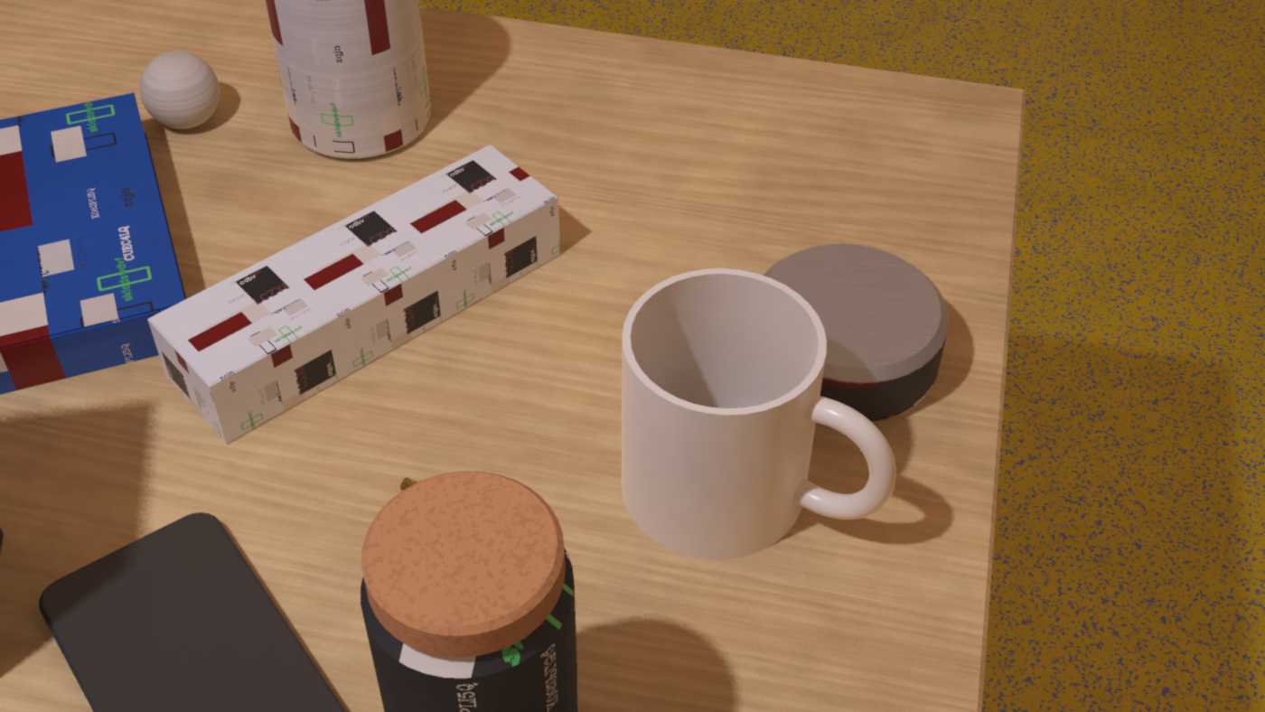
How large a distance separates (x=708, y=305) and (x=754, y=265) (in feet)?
0.410

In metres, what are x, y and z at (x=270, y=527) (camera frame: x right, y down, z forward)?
(-0.146, 0.069, 0.592)

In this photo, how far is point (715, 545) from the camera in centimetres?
57.6

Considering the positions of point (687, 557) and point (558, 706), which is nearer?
point (558, 706)

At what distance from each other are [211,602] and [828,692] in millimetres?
235

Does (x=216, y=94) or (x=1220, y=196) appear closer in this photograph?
(x=216, y=94)

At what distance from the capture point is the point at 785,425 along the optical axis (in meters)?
0.535

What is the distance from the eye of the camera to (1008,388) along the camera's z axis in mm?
1472

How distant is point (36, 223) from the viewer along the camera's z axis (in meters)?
0.678

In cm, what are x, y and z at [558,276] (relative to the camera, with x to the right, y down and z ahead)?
(-3.5, -3.8, 69.6)

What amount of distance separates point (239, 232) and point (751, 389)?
272 mm

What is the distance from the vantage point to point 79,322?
0.634 m

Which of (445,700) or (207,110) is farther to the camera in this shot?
(207,110)

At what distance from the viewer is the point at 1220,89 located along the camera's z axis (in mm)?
1823

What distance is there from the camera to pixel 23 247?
2.189 ft

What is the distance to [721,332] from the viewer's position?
0.594 m

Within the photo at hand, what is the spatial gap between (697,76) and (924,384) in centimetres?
26.0
